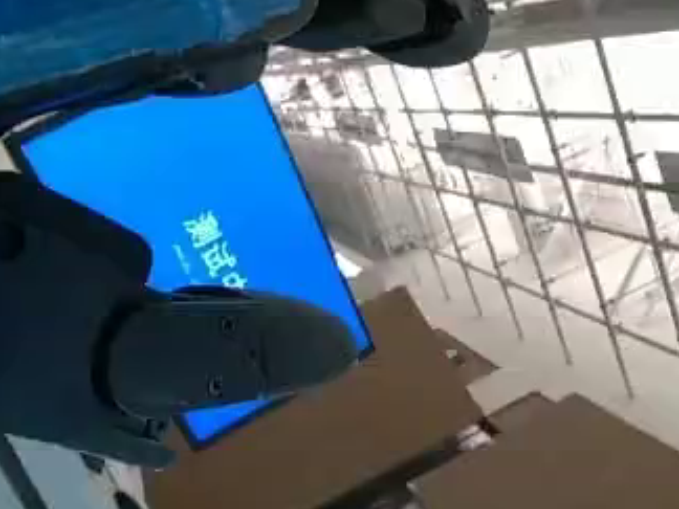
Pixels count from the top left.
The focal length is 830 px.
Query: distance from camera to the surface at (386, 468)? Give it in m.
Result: 3.78 meters
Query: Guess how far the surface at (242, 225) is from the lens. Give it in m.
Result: 1.18 meters
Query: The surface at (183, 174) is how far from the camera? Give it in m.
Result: 1.13 meters
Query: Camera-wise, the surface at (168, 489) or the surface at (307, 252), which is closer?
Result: the surface at (307, 252)
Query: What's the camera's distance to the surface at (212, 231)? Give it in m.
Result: 1.16 meters
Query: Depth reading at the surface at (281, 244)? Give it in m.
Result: 1.21 meters
